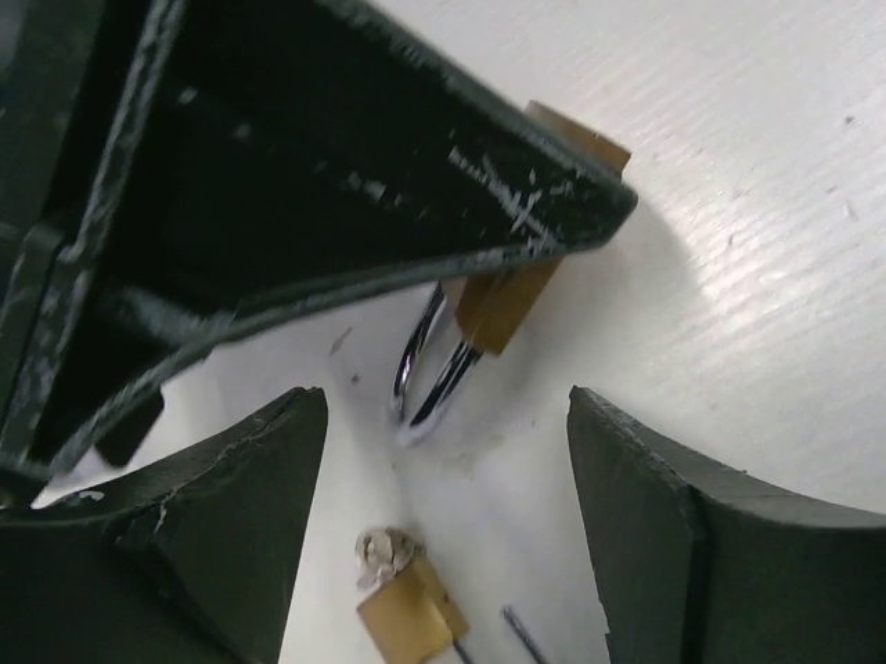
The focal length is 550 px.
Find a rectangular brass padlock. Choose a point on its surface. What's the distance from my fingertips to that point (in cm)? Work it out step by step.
Where the fingertips would meet: at (443, 403), depth ≈ 14.9 cm
Rectangular brass padlock: at (413, 621), depth ≈ 16.4 cm
Ahead = object depth − fingertip depth = 16.4 − 14.9 = 1.5 cm
Right of the fingertips ≈ -0.9 cm
Down from the fingertips ≈ 6.9 cm
Straight-line distance = √(ahead² + right² + down²) = √(1.5² + (-0.9)² + 6.9²) = 7.1 cm
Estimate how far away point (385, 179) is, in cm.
9.0
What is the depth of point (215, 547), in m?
0.09
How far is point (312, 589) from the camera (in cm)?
20.3
